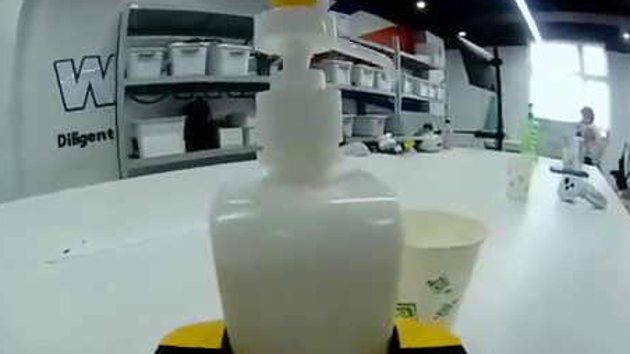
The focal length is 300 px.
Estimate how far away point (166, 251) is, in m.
0.34
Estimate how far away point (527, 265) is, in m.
0.27
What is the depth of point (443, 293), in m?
0.14
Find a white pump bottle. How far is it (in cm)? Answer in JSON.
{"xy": [307, 233], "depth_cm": 7.9}
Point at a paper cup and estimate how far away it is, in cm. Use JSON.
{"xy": [434, 237], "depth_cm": 18.4}
